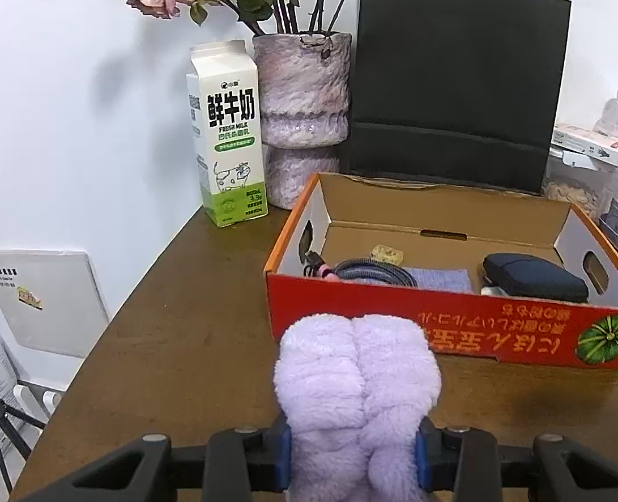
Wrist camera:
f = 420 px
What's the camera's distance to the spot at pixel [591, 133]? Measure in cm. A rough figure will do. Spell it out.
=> Forty-nine centimetres.
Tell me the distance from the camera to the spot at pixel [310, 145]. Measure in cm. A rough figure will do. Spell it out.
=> Fifty-two centimetres.
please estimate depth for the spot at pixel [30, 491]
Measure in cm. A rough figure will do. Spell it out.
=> Twenty-two centimetres.
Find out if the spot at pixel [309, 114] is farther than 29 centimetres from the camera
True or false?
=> True.
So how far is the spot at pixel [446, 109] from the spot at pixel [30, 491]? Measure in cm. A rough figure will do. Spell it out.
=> Fifty-seven centimetres.
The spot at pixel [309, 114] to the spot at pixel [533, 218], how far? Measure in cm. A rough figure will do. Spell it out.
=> Thirty centimetres.
